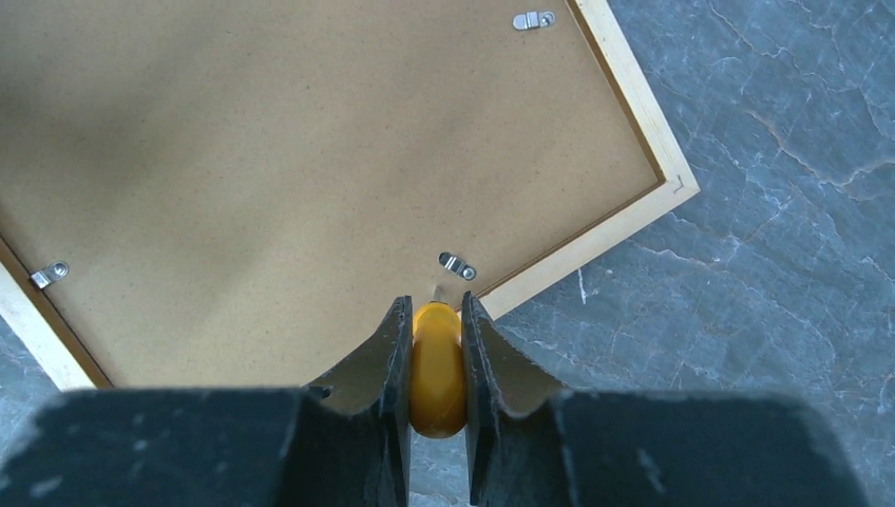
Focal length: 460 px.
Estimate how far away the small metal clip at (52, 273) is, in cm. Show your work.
Actual size ≈ 1.8 cm
Edge pixels: (34, 283), (67, 265)
Size in the image = √((67 − 34)² + (283 − 265)²) = 38 px
Distance = focal length × actual size ÷ size in the image = 460 × 1.8 ÷ 38 = 21.8 cm
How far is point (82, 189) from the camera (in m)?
0.226
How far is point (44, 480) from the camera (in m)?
0.030
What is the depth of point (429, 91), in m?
0.241
